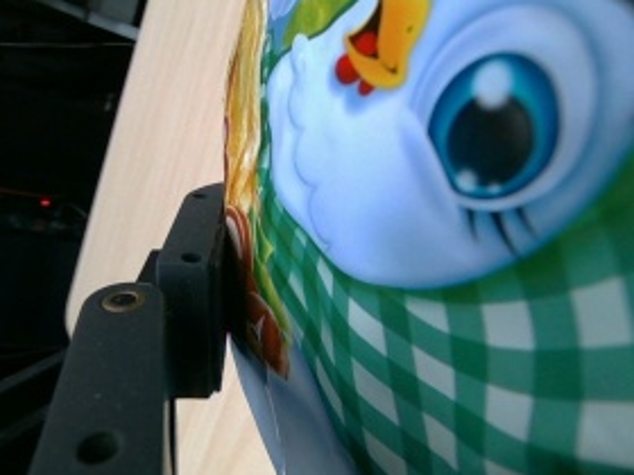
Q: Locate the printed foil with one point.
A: x=501, y=236
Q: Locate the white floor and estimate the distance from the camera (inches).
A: I can't find the white floor in this picture.
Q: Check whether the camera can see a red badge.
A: no
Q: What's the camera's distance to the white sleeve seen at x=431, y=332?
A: I can't see the white sleeve here.
